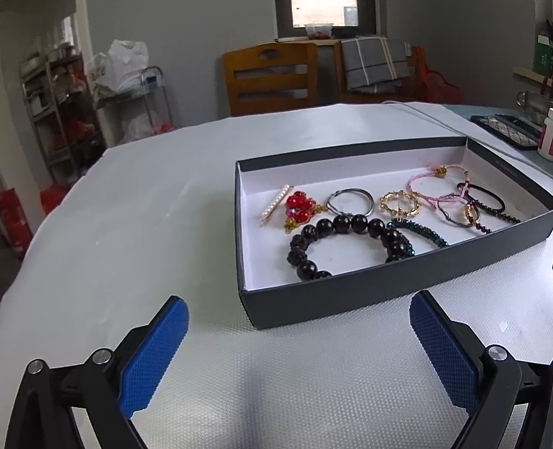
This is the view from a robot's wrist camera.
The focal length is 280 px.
Query: If I drew a straight line from pixel x=292, y=266 to pixel x=445, y=233, how long would it be in cm? Roughly is fine.
Result: ~14 centimeters
Query: How much farther from the viewer is pixel x=292, y=266 than pixel x=379, y=320 in cm? Roughly is fine.
Result: ~5 centimeters
Query: Estimate depth: pixel x=181, y=255. Use cm. Roughly is fine.
Result: ~23 centimeters
Query: From where this photo was taken, how far away is pixel x=266, y=435 in cm? Roughly is fine.
Result: ~11 centimeters
Query: camera to pixel x=275, y=430 distance pls
Use cm. Roughly is fine.
Result: ~12 centimeters
Query: How far is it from pixel x=379, y=320 over to pixel x=275, y=430 in cm? Roughly is fine.
Result: ~9 centimeters
